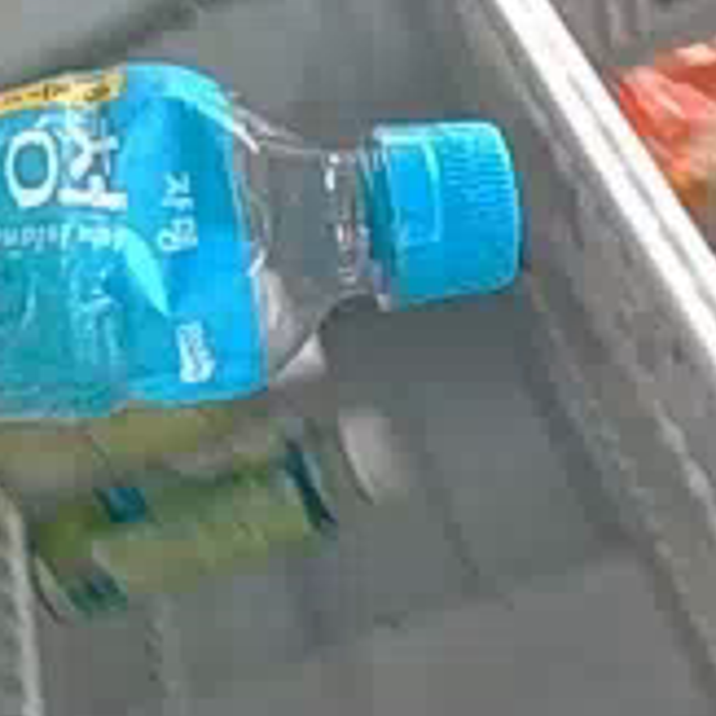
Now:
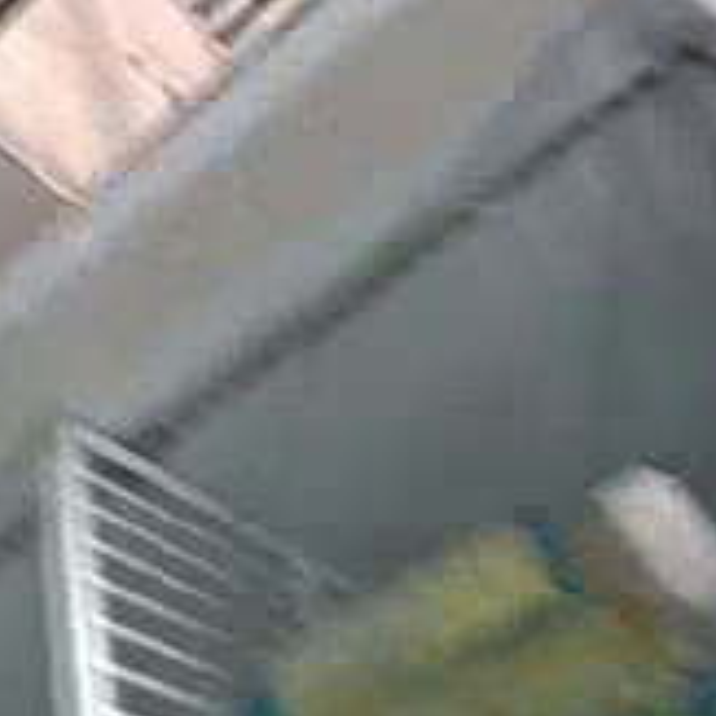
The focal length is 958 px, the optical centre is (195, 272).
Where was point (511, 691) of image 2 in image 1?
[119, 429]
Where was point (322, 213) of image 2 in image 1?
out of view
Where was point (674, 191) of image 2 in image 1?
[374, 31]
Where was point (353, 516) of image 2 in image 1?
hidden
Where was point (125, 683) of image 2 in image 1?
out of view
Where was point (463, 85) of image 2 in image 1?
out of view
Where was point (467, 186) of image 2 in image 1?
out of view
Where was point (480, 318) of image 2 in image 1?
hidden
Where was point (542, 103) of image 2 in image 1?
out of view
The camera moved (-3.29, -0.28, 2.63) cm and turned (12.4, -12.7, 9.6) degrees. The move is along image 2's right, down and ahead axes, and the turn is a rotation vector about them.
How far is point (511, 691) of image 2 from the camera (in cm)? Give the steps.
In image 1: (119, 429)
Lens distortion: small
Corrected for the turn = (119, 429) rotated by (-12.4, 12.7, -9.6) degrees = (382, 649)
Shift in x = 382 - 511 = -129 px
Pixels from centre = 382 - 195 = 187 px
Depth = (focal length × move right - pixels from centre × move ahead) / shift = (958 × (-3.29) - 187 × 2.63) / (-129) = (-3151.82 - 491.81) / (-129) = -3643.63 / (-129) = 28.2 cm
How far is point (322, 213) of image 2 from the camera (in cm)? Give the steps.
In image 1: out of view, so can't triangulate
Estimated depth ≈ 36.0 cm
